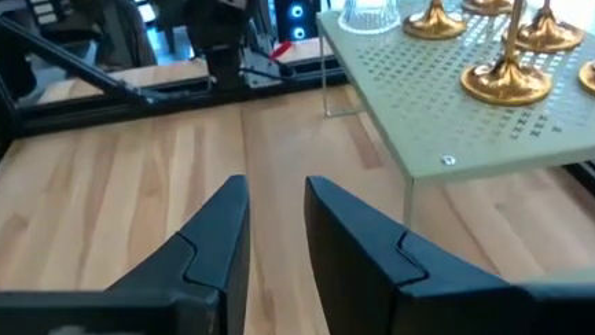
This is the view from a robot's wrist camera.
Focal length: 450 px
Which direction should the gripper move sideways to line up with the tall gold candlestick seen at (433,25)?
right
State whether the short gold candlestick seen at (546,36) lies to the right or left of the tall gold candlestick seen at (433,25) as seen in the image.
right
